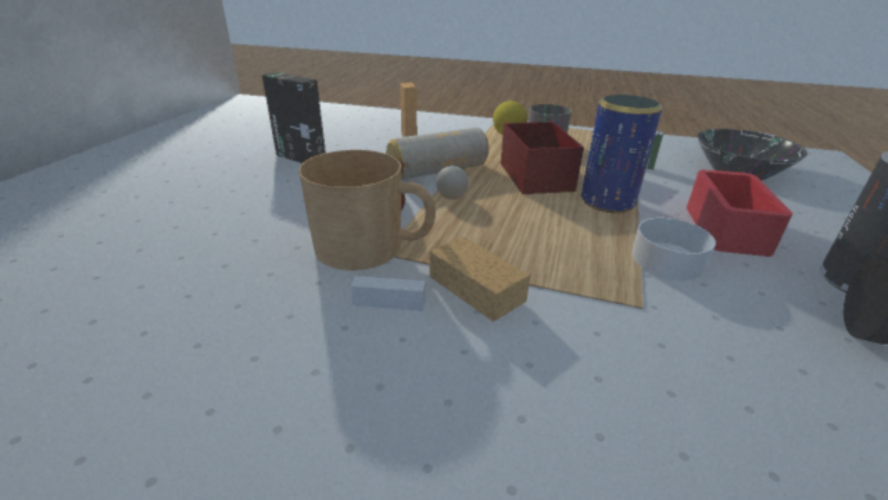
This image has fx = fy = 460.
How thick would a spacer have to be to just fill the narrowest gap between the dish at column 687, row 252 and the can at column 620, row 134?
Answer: ~6 centimetres
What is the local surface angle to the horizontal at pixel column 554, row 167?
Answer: ~90°
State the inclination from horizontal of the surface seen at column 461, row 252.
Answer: ~0°
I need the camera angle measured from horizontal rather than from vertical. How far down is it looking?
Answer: ~32°
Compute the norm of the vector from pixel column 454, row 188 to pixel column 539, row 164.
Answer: ~11 centimetres
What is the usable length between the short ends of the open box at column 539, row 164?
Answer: ~10 centimetres
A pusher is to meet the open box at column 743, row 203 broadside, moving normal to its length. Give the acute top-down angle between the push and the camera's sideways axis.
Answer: ~10°
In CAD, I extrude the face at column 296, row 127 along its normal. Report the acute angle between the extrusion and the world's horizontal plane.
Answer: ~0°
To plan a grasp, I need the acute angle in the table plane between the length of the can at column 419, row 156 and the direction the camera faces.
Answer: ~62°
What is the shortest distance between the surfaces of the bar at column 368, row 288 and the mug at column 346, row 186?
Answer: ~3 centimetres
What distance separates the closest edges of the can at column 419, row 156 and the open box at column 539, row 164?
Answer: ~2 centimetres
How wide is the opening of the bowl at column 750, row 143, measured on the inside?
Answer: ~13 centimetres
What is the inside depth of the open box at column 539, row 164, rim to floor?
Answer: ~6 centimetres
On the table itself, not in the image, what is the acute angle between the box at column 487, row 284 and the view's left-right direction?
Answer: ~49°
